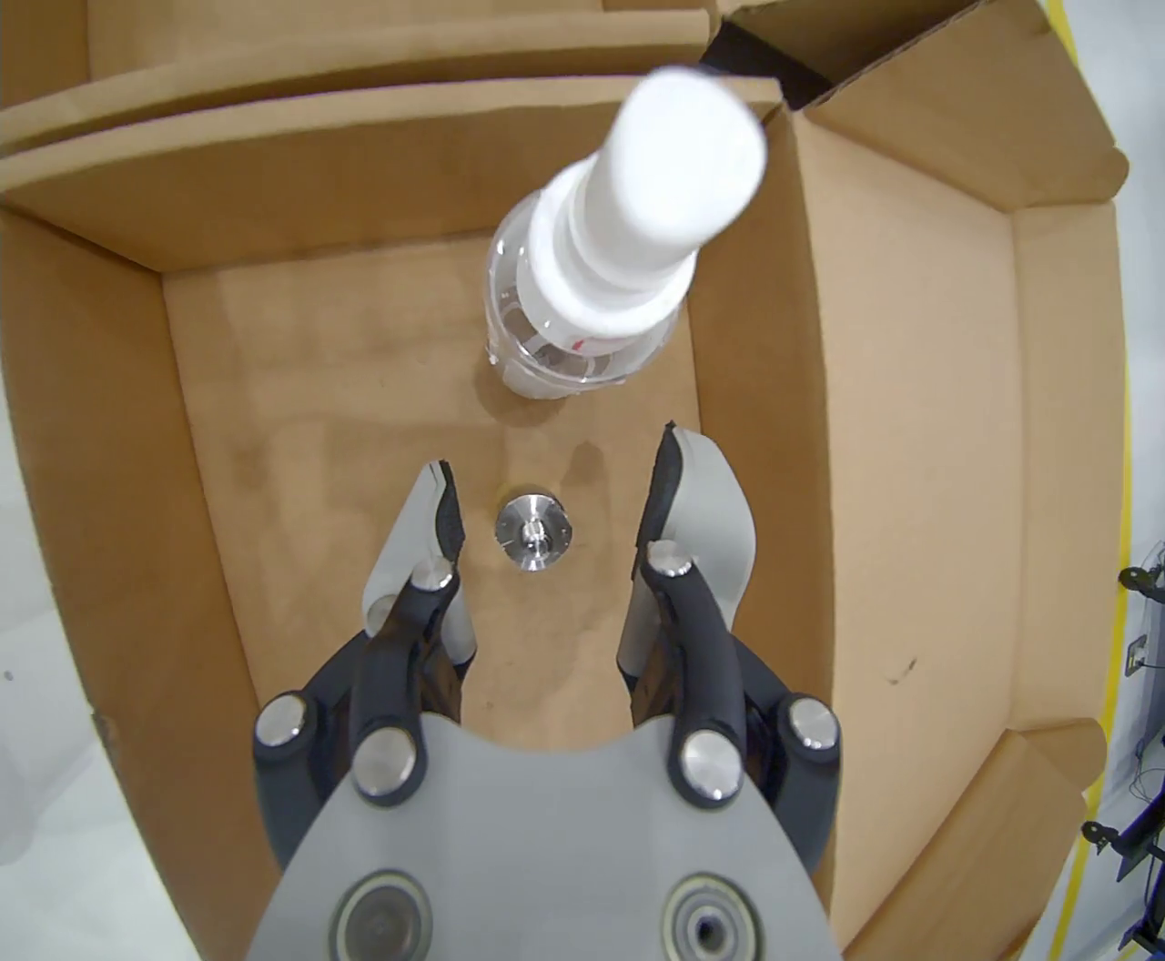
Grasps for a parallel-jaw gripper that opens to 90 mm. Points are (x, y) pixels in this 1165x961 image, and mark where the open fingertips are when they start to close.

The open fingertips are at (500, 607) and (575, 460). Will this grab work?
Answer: No

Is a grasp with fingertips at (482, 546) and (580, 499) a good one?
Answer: Yes

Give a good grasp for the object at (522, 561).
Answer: [[472, 540], [590, 506]]

